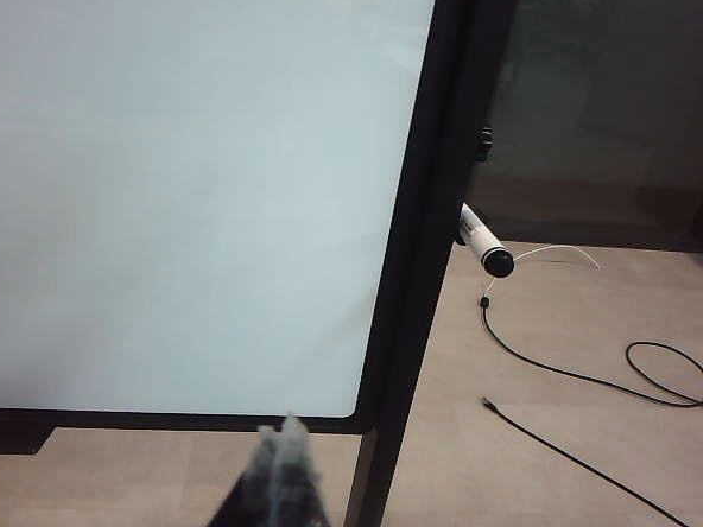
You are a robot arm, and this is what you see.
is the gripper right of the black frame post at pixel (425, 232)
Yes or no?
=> no
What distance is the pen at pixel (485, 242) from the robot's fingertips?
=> roughly 214 millimetres
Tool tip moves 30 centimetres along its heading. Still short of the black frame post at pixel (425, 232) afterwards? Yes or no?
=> no
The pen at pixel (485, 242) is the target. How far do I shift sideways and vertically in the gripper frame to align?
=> 87 millimetres to the right / 69 millimetres down
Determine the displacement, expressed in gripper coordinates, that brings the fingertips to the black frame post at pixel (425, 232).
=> 60 millimetres to the right / 78 millimetres down / 209 millimetres forward
